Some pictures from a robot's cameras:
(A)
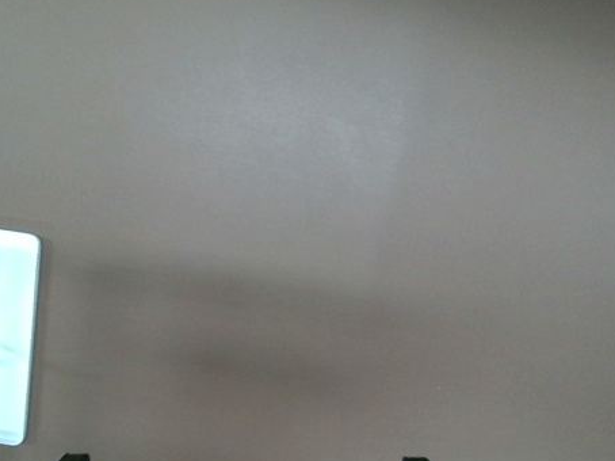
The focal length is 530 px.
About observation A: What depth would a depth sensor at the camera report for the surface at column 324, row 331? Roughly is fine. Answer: About 566 millimeters.
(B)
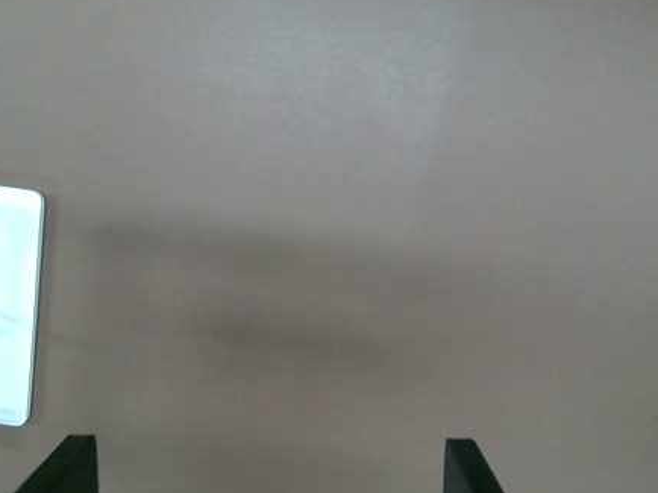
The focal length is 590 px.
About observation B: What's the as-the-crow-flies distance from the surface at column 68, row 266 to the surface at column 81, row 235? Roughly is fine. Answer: About 33 millimeters.
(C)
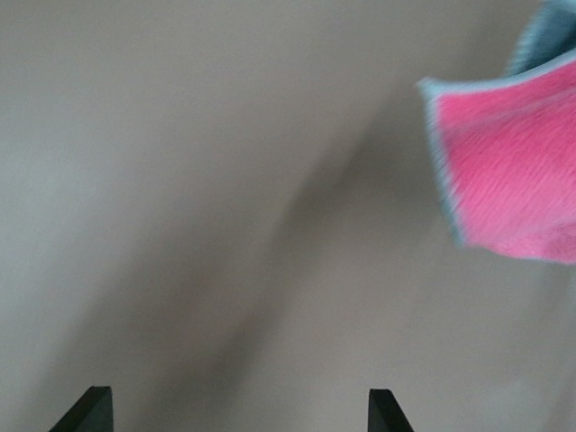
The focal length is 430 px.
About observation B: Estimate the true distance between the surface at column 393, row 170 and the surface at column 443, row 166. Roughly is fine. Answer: About 47 millimeters.
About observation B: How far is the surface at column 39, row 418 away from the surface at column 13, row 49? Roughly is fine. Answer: About 362 millimeters.
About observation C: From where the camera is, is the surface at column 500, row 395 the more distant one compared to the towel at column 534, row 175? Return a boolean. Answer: True
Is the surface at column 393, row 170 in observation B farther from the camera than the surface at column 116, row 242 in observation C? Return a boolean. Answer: True
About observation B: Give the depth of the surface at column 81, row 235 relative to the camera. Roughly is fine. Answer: About 555 millimeters.
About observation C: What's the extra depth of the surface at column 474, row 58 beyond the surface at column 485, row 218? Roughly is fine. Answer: About 345 millimeters.
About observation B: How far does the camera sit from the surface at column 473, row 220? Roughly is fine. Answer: About 562 millimeters.
